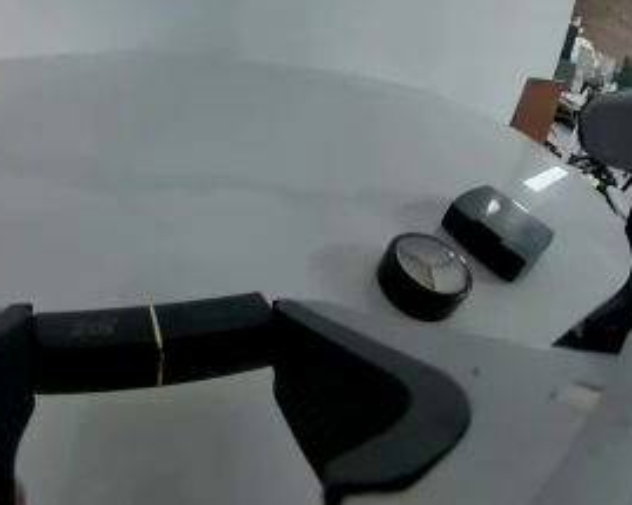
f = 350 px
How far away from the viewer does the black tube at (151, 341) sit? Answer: around 0.102 m
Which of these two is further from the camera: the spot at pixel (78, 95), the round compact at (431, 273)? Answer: the spot at pixel (78, 95)
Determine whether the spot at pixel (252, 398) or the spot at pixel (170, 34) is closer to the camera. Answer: the spot at pixel (252, 398)
